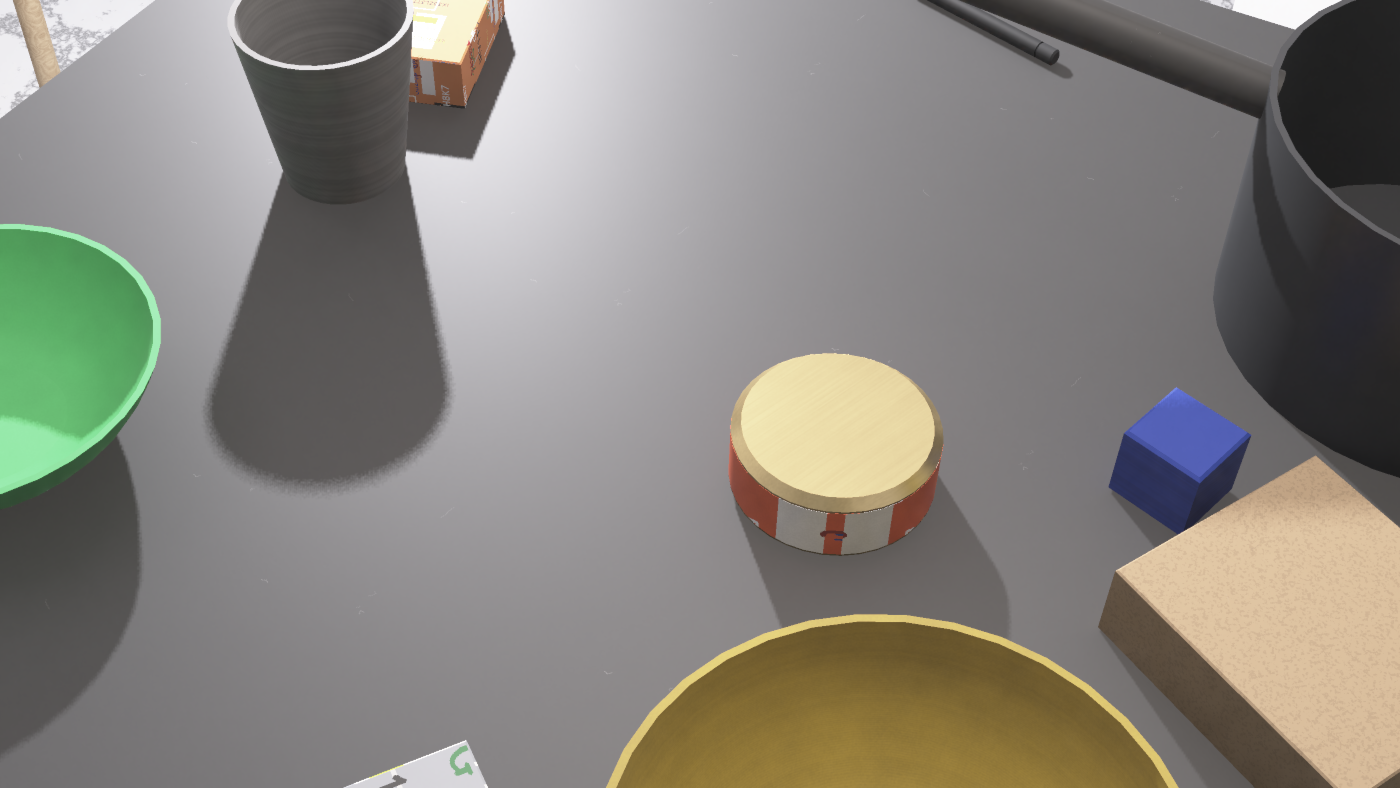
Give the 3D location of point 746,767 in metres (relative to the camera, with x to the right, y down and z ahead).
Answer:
(0.016, 0.128, 0.624)

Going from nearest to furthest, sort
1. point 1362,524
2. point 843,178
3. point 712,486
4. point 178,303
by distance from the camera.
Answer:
point 1362,524 → point 712,486 → point 178,303 → point 843,178

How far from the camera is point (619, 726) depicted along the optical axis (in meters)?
0.665

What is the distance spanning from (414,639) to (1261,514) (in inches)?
12.82

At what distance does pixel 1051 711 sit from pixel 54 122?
0.573 metres

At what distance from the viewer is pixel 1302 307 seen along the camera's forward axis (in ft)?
2.420

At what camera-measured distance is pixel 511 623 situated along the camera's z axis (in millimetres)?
696

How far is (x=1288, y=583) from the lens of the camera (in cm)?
67.0

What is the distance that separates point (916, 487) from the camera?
705 mm

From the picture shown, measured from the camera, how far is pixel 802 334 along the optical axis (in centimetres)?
80.5

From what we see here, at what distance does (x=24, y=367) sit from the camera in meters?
0.776

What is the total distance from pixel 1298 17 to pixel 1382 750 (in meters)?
1.404

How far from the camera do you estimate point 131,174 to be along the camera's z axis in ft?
2.851

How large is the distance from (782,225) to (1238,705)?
0.323 metres

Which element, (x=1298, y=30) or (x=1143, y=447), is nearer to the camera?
(x=1143, y=447)

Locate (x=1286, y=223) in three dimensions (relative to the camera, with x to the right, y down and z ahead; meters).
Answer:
(0.236, -0.069, 0.731)

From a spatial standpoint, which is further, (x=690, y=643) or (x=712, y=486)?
(x=712, y=486)
